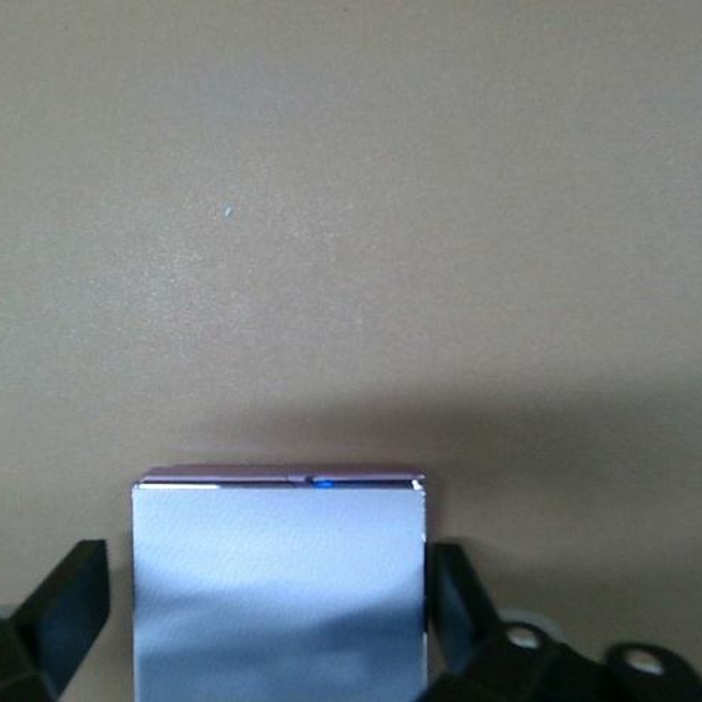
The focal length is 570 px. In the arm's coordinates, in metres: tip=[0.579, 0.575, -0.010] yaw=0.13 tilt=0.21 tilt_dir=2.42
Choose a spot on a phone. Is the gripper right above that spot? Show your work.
Phone: pixel (277, 584)
Going straight down, the gripper lands at: (276, 559)
Offset right in the picture ~ 0.006 m
Offset up in the picture ~ 0.003 m
Picture right, in the arm's axes = (cos(yaw), sin(yaw)) = (cos(0.13), sin(0.13)) = (0.992, 0.130)
Picture up, in the arm's axes = (-sin(yaw), cos(yaw)) = (-0.130, 0.992)
Move = offset right * picture right + offset up * picture up = 0.006 * (0.992, 0.130) + 0.003 * (-0.130, 0.992) = (0.006, 0.004) m
New position = tip + move = (0.579, 0.575) + (0.006, 0.004) = (0.585, 0.579) m
Length of the move = sqrt(0.006**2 + 0.004**2) = 0.007 m
Lined up (within 0.02 m)? 0.007 < 0.02, so yes
